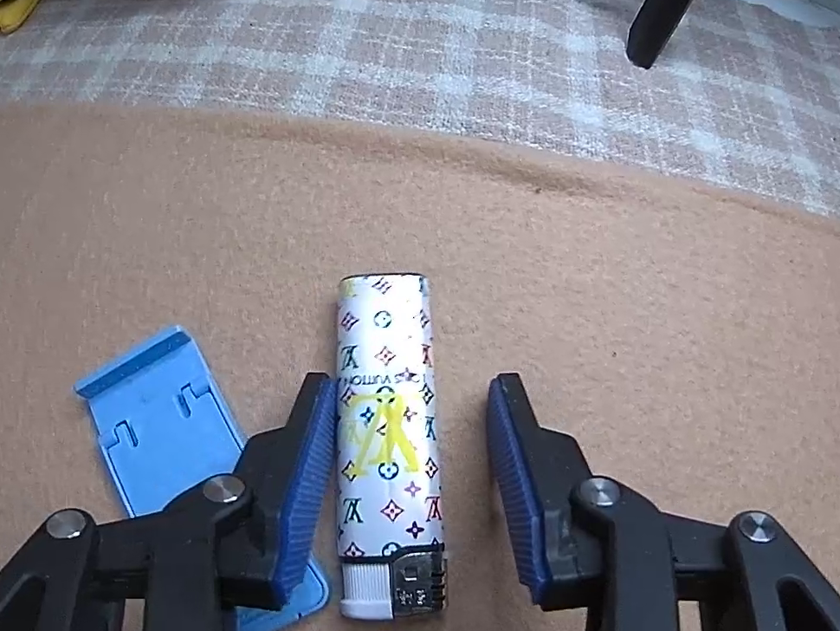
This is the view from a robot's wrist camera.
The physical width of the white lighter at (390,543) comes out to 22 millimeters.
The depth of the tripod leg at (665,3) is 173 millimeters.
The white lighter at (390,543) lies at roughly 101 millimeters from the camera.
